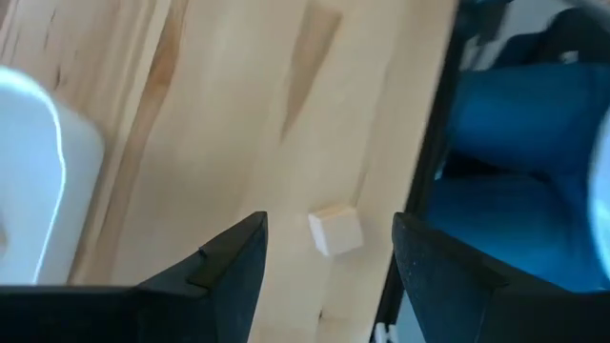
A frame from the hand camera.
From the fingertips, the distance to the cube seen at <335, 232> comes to 13.8 cm.
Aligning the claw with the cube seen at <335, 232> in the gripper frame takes 1.1 cm to the right and 7.1 cm down.
